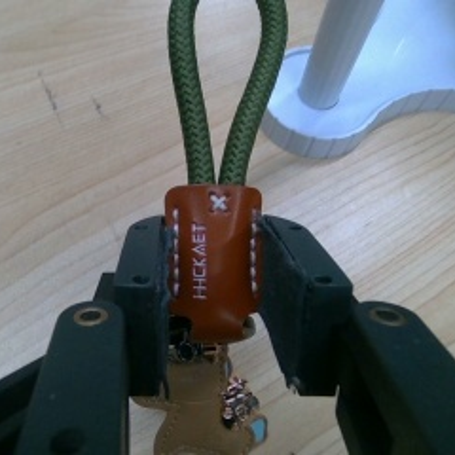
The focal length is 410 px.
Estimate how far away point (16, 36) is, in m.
0.237
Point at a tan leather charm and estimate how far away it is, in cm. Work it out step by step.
Position in the image: (213, 213)
Edges: (213, 186), (213, 342)
Apparent size = 342 - 186 = 156 px
True size ~ 3.6 cm
Depth = focal length * true size / apparent size = 410 * 3.6 / 156 = 9.5 cm
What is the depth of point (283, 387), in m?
0.163
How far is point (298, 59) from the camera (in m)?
0.211
